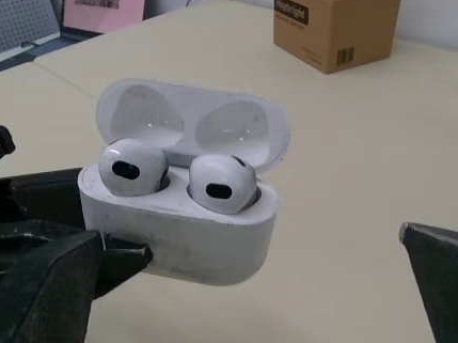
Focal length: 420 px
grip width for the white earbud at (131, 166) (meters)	0.018
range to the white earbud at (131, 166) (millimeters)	109
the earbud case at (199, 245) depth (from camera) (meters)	0.112
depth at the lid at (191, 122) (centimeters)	11.0
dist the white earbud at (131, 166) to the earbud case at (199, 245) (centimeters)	2.7
